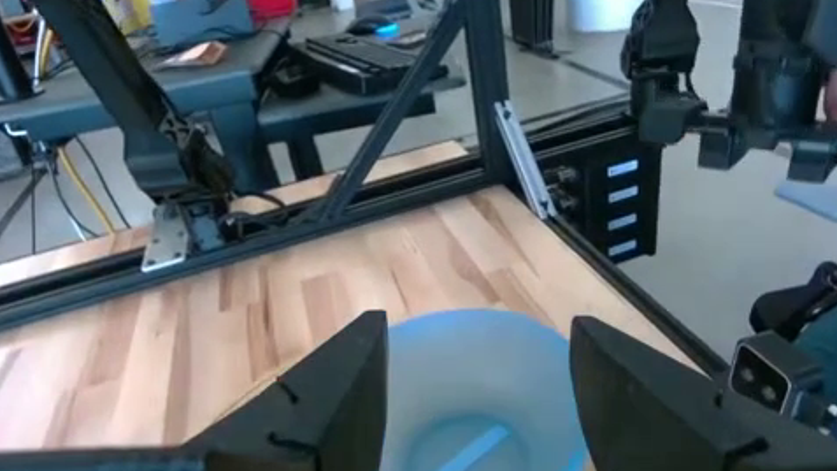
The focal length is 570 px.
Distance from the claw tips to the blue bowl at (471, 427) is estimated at 32cm.
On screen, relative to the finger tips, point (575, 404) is lower.
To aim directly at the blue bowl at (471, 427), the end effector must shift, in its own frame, down.
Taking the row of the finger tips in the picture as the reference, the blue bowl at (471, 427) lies below it.
